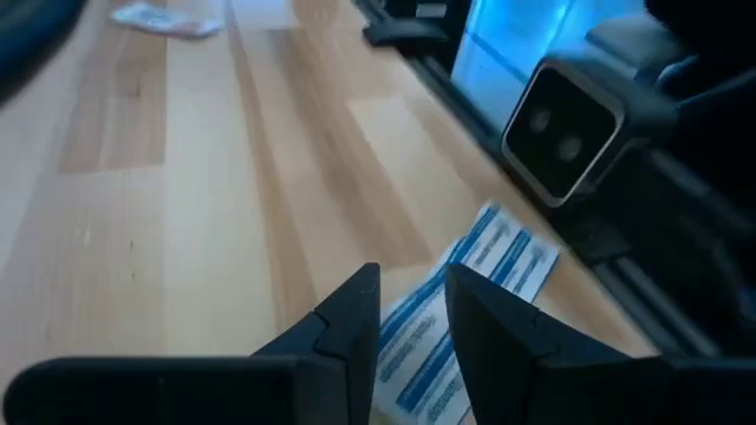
Would you say the blue-striped packet located at (x=418, y=394) is farther from the viewer than the small white packet located at (x=145, y=17), or closer to the viewer?
(A) farther (B) closer
Answer: (B) closer
To back the gripper away from the small white packet located at (x=145, y=17) along the image's horizontal axis, should it move left or right?
(A) right (B) left
Answer: (A) right
Compared with the small white packet located at (x=145, y=17), which side is the blue-striped packet located at (x=418, y=394) on in the image, left or right?
(A) right (B) left
Answer: (A) right
